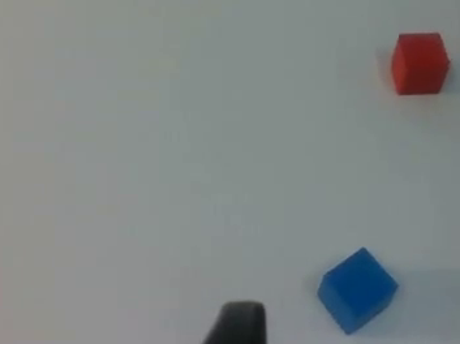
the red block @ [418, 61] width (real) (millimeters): 37
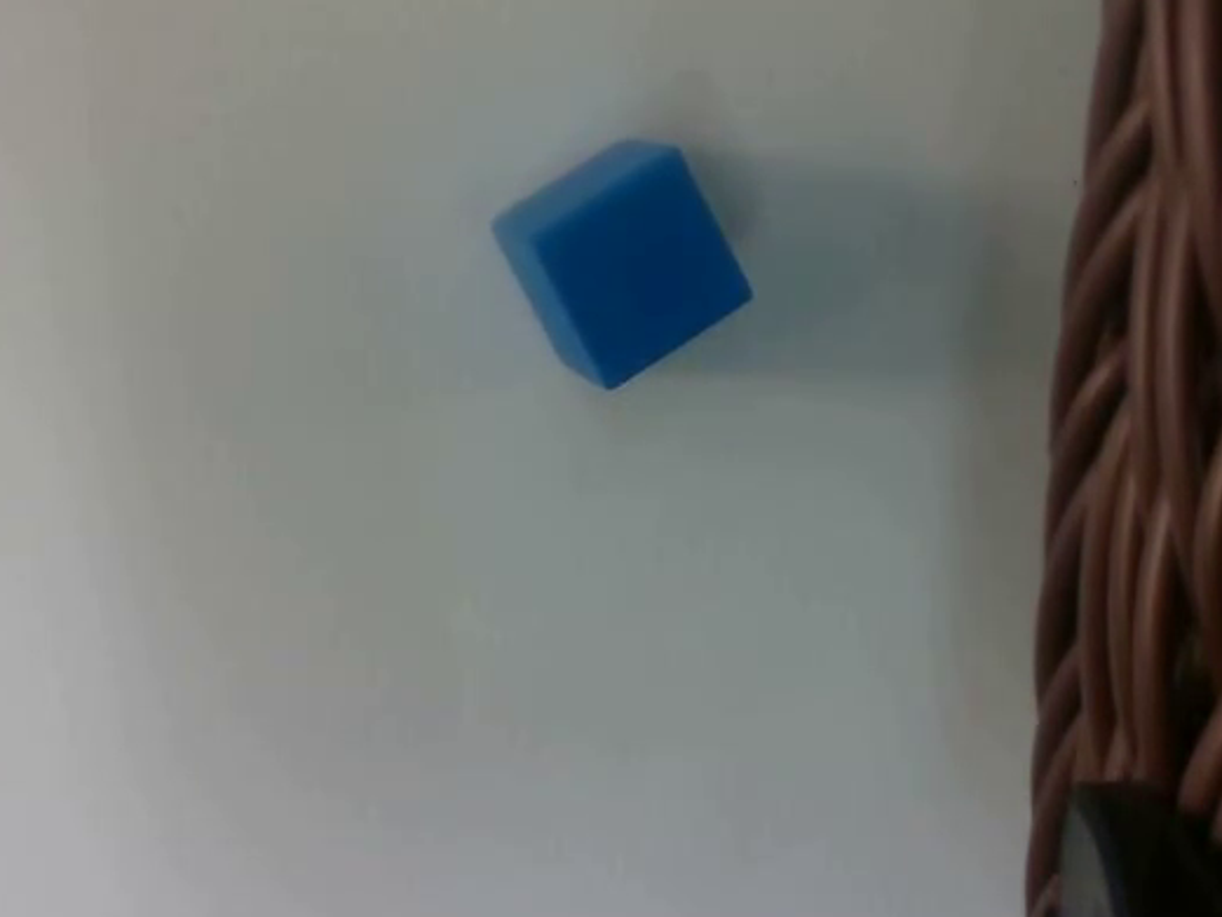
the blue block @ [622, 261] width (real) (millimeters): 35
